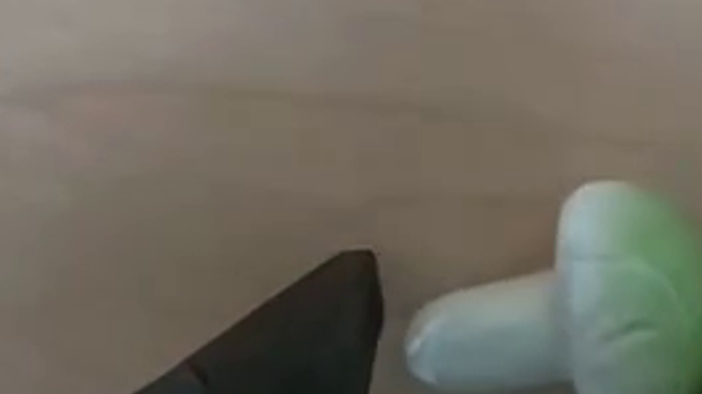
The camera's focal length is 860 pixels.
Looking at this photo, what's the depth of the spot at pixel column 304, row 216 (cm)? Around 10.5 centimeters.
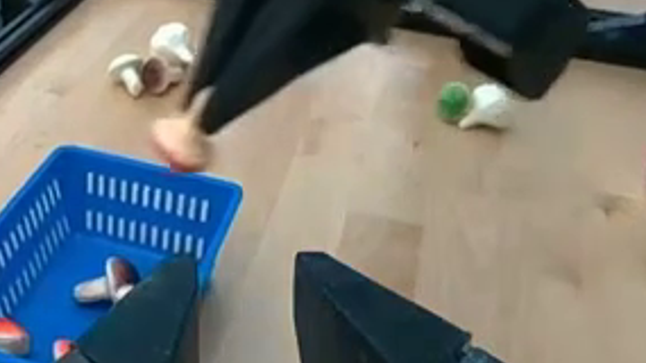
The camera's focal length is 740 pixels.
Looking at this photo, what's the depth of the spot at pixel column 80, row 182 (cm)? Around 41.4 centimeters.
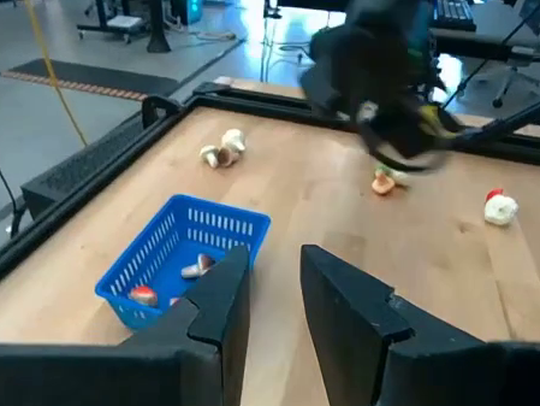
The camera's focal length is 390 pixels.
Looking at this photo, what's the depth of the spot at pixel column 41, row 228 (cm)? Around 41.7 centimeters.
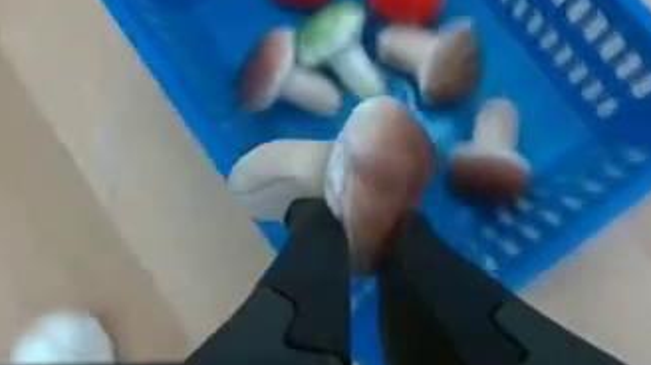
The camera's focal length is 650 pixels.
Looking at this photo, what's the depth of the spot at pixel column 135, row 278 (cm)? Around 23.2 centimeters.
